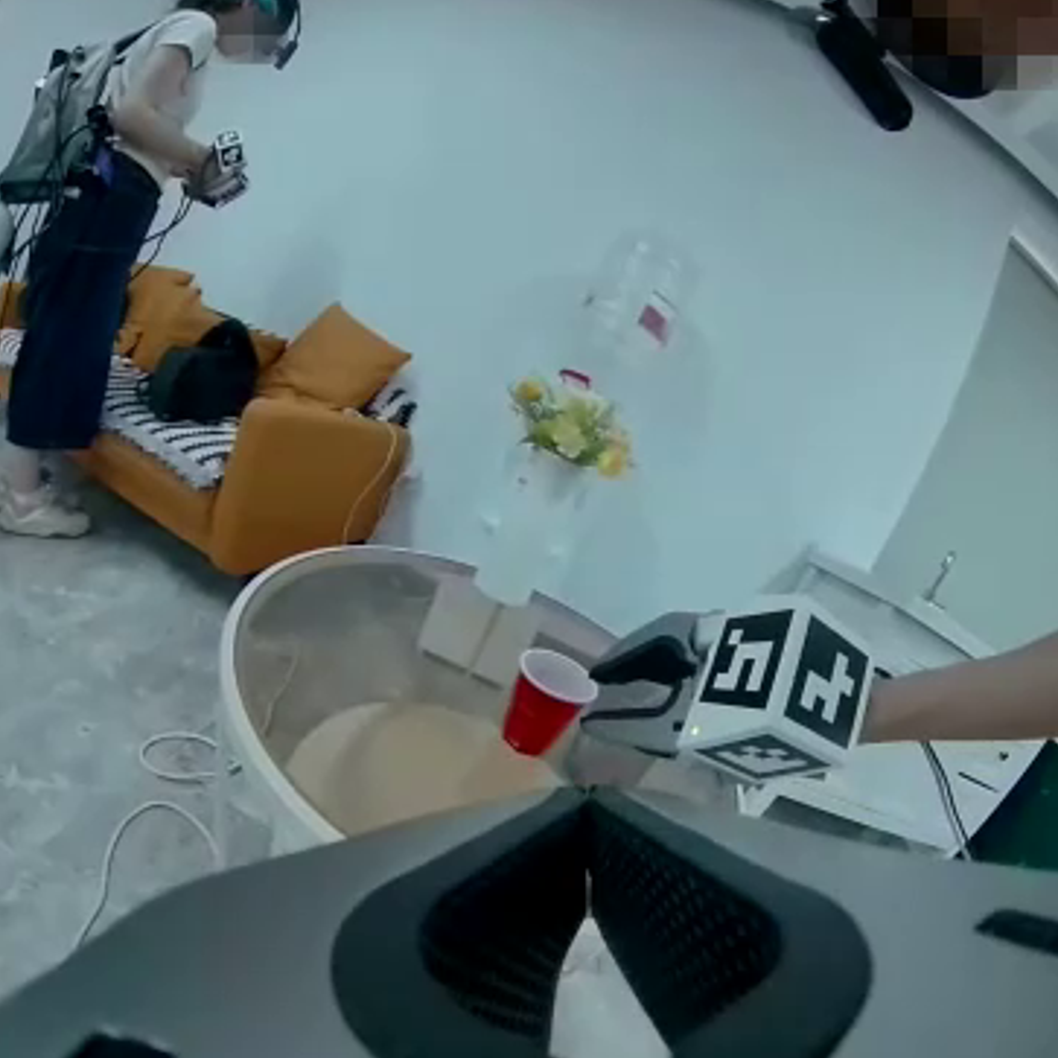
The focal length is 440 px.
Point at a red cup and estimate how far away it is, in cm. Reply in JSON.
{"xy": [552, 689], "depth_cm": 36.2}
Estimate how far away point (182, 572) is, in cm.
92.8
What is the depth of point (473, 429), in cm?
136.2
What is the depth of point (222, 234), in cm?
121.5
